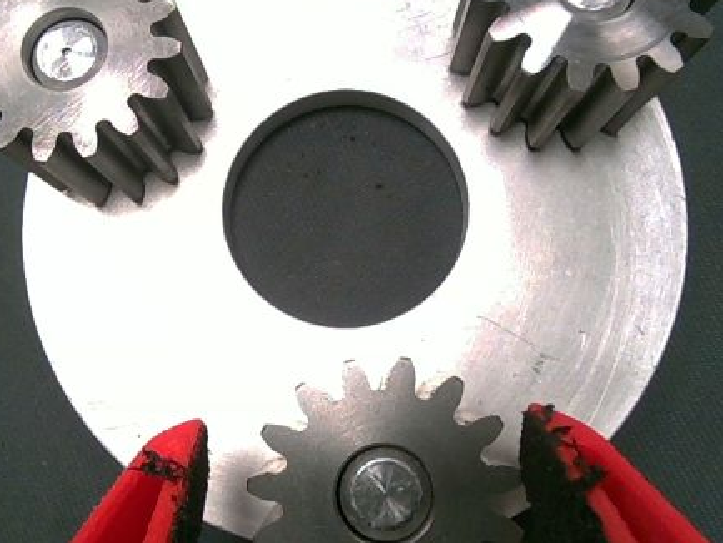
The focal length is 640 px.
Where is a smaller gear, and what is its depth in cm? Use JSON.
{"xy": [385, 487], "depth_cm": 9.5}
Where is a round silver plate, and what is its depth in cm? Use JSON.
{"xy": [319, 10], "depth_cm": 13.8}
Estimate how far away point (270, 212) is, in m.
0.135
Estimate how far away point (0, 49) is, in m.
0.111
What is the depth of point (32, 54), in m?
0.112
